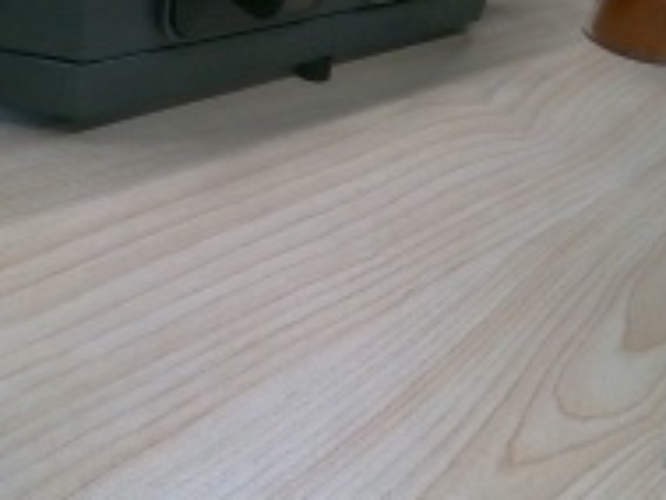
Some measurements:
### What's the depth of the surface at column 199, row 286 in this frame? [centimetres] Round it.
The depth is 25 cm.

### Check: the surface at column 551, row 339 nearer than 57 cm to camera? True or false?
true

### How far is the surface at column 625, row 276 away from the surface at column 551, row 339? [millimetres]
63 mm or so.

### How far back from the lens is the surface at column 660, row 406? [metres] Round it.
Looks like 0.25 m.

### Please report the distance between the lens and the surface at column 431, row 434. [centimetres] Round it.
That's 22 cm.

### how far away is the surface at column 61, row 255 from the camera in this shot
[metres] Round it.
It's 0.24 m away.

